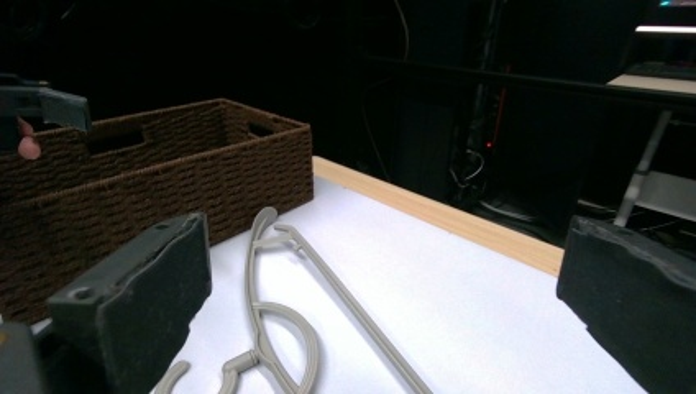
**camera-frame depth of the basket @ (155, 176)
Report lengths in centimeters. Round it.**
39 centimeters

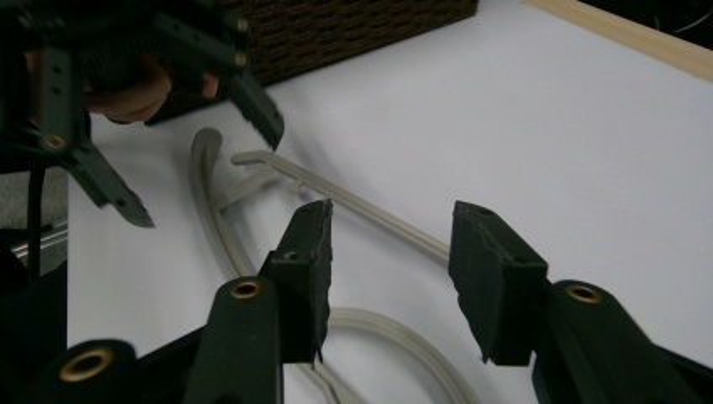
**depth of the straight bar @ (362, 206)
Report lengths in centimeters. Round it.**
24 centimeters

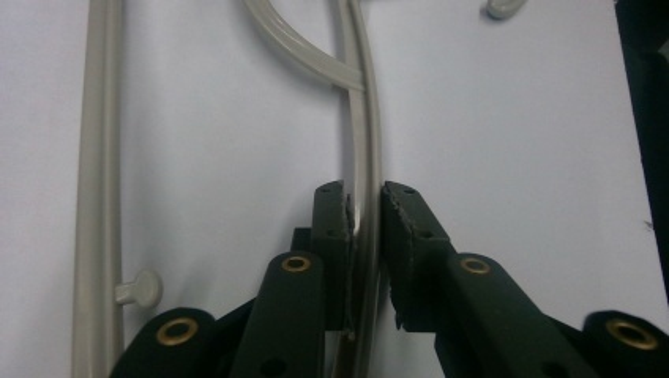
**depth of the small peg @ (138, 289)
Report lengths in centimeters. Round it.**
8 centimeters

